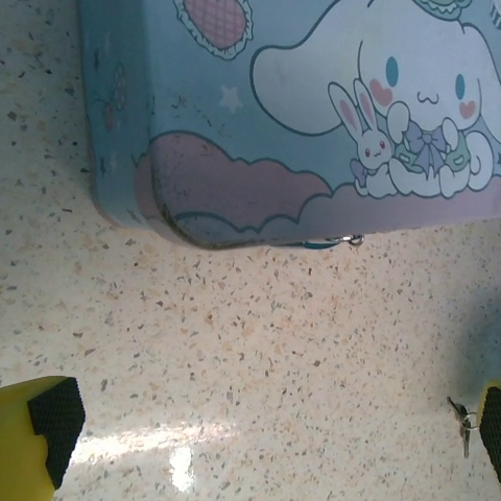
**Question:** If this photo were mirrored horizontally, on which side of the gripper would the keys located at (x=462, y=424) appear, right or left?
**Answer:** Left

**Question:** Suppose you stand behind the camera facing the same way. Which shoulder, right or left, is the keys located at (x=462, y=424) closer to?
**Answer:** Right

